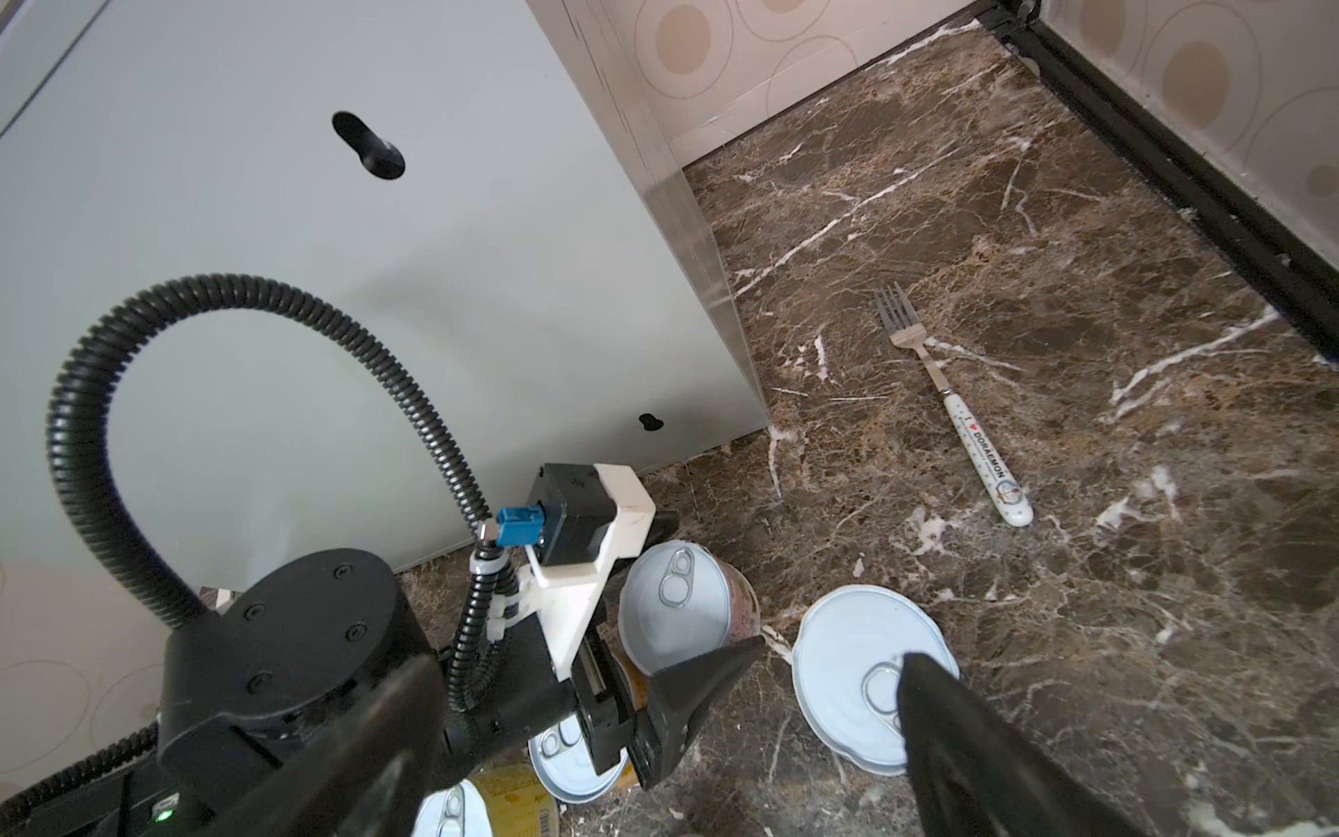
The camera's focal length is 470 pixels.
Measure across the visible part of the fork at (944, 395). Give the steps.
Physical span ≈ 18.0 cm
Endpoints: (881, 289), (1022, 526)
Span in the image = √((1022 - 881)² + (526 - 289)²) = 276 px
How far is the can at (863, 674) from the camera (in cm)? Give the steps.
Physical span ≈ 7.4 cm
Endpoints: (825, 743), (907, 599)
Span in the image = √((907 - 825)² + (743 - 599)²) = 166 px
Depth = focal length × physical span / span in the image = 470 × 7.4 / 166 = 21.0 cm
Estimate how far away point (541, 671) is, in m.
0.217
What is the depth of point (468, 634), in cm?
18.4
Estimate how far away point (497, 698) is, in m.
0.212
